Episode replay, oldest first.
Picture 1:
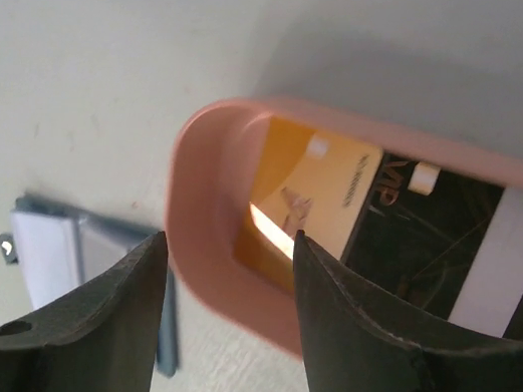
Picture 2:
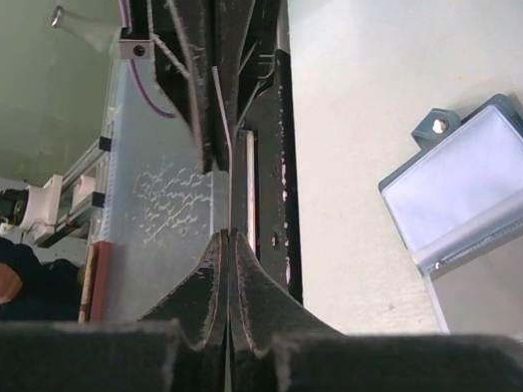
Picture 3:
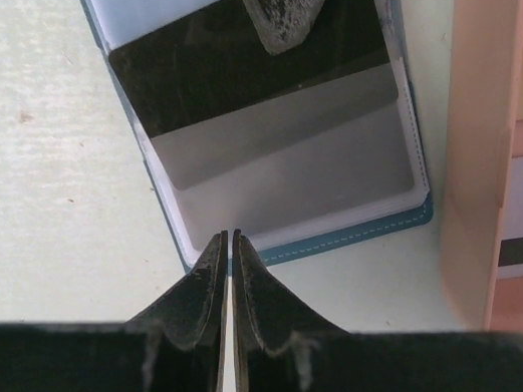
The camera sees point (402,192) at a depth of 6.9 inches.
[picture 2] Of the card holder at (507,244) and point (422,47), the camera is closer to the card holder at (507,244).
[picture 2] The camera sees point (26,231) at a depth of 40.6 inches.
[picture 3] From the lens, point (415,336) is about 1.3 inches away.
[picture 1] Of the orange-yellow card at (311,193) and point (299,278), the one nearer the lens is point (299,278).
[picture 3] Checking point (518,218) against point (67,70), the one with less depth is point (67,70).
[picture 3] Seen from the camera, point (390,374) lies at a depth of 1.3 inches.
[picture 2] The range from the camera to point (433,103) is 12.8 inches.
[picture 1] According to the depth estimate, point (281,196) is 8.3 inches from the camera.
